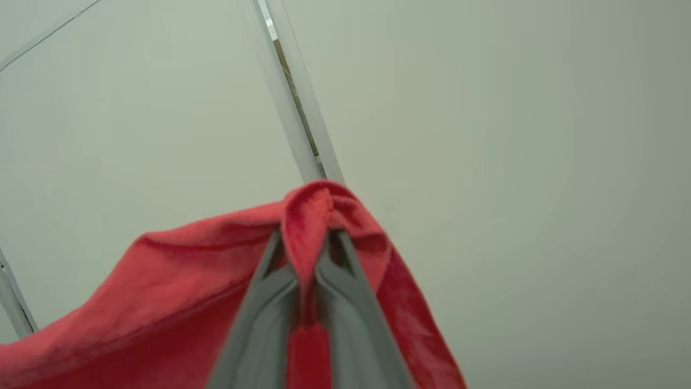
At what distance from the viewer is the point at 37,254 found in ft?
3.165

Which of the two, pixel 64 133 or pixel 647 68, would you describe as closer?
pixel 647 68

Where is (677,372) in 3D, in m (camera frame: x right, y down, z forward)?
(0.561, 0.302, 0.685)

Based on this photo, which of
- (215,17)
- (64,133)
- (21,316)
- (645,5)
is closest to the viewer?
(645,5)

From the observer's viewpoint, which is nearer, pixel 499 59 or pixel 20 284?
pixel 499 59

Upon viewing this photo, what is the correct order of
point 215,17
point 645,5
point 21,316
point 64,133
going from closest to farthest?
point 645,5
point 215,17
point 64,133
point 21,316

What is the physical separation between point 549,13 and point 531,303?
1.599 ft

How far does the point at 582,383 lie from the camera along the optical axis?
72.1 centimetres

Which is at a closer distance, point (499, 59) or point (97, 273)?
point (499, 59)

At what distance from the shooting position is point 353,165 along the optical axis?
2.418ft

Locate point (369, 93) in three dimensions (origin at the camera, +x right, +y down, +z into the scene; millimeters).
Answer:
(43, -186, 706)

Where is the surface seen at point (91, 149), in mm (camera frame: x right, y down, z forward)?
(-633, -112, 864)

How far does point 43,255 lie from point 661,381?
4.696 feet

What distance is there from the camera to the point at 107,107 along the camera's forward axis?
833 millimetres

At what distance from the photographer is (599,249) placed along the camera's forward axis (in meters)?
0.673

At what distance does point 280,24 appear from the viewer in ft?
2.360

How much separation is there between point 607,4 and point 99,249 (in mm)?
1170

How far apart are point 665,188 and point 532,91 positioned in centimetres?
25.0

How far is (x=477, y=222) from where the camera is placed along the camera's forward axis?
2.320 ft

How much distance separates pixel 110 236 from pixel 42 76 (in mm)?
448

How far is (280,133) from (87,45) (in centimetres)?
53.6

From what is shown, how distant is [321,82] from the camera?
722mm

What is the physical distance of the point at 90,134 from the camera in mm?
858
